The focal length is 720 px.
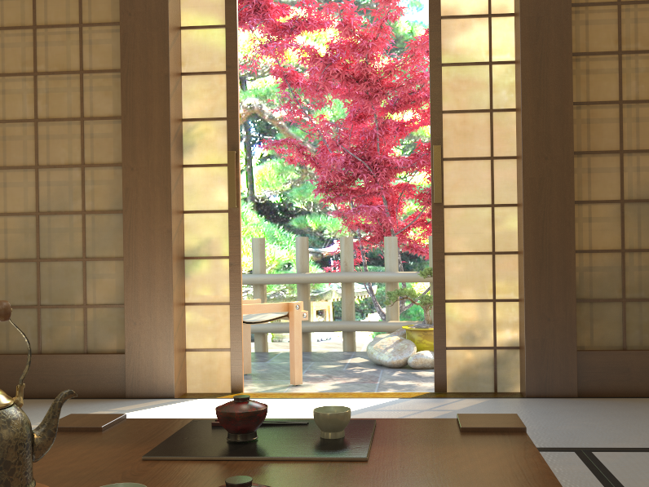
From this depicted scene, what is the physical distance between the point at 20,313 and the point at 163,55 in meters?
1.58

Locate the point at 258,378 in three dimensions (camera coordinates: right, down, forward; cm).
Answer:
(-45, 94, 503)

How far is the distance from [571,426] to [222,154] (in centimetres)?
225

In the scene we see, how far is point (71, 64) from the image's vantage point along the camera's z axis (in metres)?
3.96

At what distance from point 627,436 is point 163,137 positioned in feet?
8.55

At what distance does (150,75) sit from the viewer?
3.81 m

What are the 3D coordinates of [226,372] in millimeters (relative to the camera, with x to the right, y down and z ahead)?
(-531, 699, 3930)

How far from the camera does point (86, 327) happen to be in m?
3.91

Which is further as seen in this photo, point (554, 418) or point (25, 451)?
point (554, 418)

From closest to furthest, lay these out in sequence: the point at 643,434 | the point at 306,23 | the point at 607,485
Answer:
the point at 607,485 → the point at 643,434 → the point at 306,23

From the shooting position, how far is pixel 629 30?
3.61 metres

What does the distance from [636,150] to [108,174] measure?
2.74 metres

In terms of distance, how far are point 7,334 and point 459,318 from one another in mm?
2425

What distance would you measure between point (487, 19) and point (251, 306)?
2.18m

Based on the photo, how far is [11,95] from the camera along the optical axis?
4.00 meters

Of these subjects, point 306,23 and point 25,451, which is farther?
point 306,23

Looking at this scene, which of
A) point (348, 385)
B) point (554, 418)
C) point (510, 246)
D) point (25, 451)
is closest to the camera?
point (25, 451)

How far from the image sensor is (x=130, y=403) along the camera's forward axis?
3.62 m

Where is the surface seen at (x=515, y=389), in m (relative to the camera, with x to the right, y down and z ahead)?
(1.00, 0.77, 3.74)

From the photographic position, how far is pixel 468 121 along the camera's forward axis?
3.81m

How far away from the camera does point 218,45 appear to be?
3979mm

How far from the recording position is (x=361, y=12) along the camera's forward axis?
1011cm

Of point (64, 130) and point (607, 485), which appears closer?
point (607, 485)
